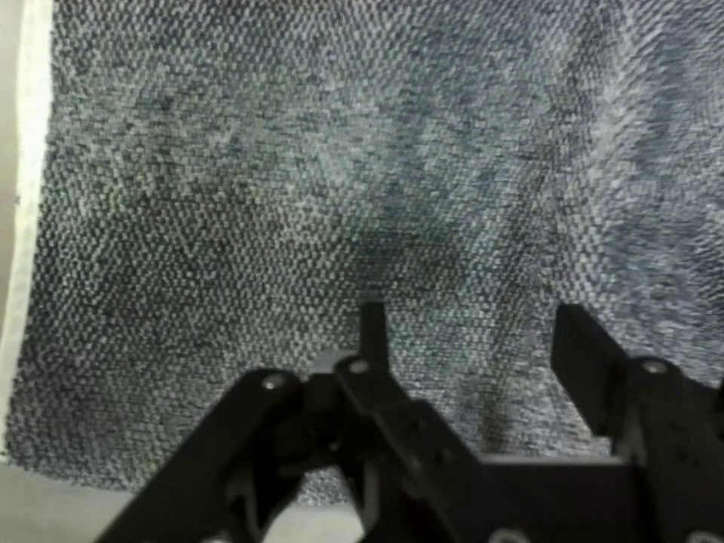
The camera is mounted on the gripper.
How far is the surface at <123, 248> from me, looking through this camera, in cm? Its depth is about 21.9 cm.
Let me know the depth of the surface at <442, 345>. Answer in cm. Maybe 23.1 cm.
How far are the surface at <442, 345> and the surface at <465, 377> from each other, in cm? I'd say 1.7 cm.
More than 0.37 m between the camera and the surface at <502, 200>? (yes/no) no
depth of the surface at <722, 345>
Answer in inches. Somewhere near 9.4 in.
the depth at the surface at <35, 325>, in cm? Depth: 21.9 cm.
